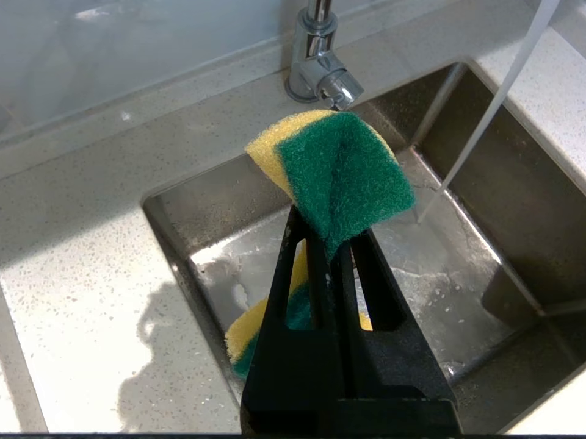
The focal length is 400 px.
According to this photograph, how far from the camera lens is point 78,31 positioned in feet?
1.345

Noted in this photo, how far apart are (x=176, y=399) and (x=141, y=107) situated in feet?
1.159

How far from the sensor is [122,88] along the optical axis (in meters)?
0.485

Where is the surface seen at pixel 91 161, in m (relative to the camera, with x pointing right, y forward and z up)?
(-0.250, 0.495, 0.072)

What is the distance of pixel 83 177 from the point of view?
484 mm

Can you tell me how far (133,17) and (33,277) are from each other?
29.8cm

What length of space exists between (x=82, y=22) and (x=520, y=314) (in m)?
0.686

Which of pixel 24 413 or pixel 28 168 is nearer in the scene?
pixel 24 413

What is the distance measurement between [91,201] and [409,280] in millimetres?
453

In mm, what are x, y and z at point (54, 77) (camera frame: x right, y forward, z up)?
(-258, 430, 154)

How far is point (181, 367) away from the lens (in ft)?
1.275

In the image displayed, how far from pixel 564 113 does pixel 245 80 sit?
45.9cm

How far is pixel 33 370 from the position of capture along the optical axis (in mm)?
379

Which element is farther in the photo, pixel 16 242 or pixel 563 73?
pixel 563 73

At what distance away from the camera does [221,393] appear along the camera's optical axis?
380mm

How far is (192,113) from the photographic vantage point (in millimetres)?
541

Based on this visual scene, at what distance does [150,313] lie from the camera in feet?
1.346

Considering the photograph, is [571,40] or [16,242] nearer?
[16,242]

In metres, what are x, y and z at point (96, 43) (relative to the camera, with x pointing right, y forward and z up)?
(-0.211, 0.429, 0.189)

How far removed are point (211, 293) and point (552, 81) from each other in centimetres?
59.2

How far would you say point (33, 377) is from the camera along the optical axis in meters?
0.376
